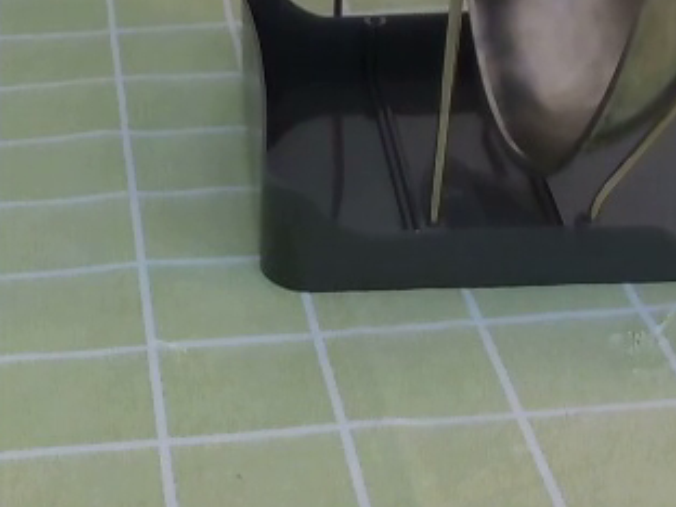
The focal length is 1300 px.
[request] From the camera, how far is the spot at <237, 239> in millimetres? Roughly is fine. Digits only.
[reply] 447
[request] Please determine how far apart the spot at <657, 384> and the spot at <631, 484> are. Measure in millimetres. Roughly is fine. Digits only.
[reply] 45
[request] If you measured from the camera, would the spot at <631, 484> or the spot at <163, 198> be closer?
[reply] spot at <631, 484>
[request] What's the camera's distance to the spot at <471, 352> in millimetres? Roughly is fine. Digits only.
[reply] 403
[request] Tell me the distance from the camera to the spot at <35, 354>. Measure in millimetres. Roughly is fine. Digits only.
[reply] 393
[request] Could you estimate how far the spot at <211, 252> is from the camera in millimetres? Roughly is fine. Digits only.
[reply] 441
